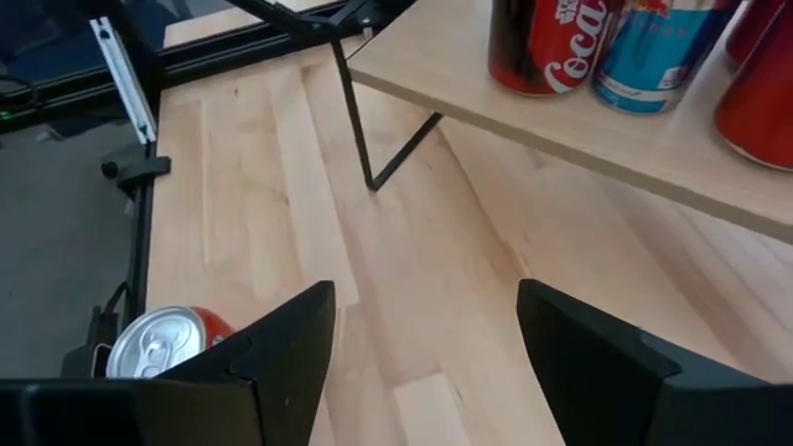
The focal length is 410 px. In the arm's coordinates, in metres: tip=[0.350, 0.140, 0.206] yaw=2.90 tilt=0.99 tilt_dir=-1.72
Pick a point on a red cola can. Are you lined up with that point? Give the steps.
Red cola can: at (547, 31)
Where the gripper would land if lowered straight down: (453, 428)
Gap right in the image ≈ 0.070 m
Gap up in the image ≈ 0.167 m
Image right, in the arm's axes = (cos(yaw), sin(yaw)) = (cos(2.90), sin(2.90)) = (-0.971, 0.239)
Image up, in the arm's axes = (-sin(yaw), cos(yaw)) = (-0.239, -0.971)
Move = gap right × image right + gap up × image up = 0.070 × (-0.971, 0.239) + 0.167 × (-0.239, -0.971) = (-0.108, -0.145) m
Target = tip + move = (0.350, 0.140) + (-0.108, -0.145) = (0.242, -0.005) m
Length of the move = √((-0.108)² + (-0.145)²) = 0.181 m
Lined up (within 0.02 m)? 0.181 ≥ 0.02, so no
